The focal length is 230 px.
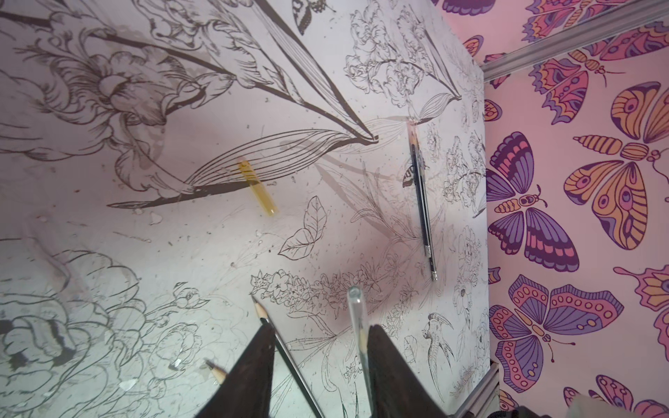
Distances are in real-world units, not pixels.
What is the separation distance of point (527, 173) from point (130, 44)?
770mm

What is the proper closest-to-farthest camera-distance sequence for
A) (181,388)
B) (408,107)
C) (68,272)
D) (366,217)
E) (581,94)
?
1. (68,272)
2. (181,388)
3. (366,217)
4. (408,107)
5. (581,94)

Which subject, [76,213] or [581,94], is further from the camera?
[581,94]

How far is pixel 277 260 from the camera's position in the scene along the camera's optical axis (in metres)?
0.206

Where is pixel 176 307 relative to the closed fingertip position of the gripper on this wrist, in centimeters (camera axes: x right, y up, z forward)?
(-9.8, -1.4, 6.1)

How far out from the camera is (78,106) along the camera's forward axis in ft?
0.426

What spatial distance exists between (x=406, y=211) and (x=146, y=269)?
1.025ft

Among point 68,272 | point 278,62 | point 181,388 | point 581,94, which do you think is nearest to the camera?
point 68,272

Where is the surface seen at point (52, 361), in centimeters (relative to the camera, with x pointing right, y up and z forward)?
(-13.9, -7.5, 12.0)

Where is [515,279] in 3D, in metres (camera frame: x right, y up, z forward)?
(0.487, -0.178, 0.593)

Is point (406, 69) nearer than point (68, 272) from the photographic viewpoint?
No

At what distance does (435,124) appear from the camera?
426 millimetres

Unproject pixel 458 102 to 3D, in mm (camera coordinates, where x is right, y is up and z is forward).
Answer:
(289, 206, 501)

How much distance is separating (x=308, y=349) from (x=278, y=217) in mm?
123

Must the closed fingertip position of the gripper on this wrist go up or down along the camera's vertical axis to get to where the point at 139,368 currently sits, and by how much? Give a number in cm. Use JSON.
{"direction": "down", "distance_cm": 4.3}

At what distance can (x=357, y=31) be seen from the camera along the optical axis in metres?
0.291

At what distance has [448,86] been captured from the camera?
47.0cm

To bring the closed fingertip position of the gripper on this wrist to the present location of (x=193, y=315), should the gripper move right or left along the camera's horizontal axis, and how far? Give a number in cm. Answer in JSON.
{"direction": "left", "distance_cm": 9.0}

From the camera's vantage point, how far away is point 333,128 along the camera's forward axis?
258 millimetres

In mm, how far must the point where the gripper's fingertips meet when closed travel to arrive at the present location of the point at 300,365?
152

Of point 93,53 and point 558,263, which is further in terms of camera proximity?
point 558,263

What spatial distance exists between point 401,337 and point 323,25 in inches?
14.96

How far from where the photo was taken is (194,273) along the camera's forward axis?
164 mm

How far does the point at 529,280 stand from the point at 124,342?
0.764m

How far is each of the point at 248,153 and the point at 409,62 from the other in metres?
0.318

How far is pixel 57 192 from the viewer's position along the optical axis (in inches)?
4.86

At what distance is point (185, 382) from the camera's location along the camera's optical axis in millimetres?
158
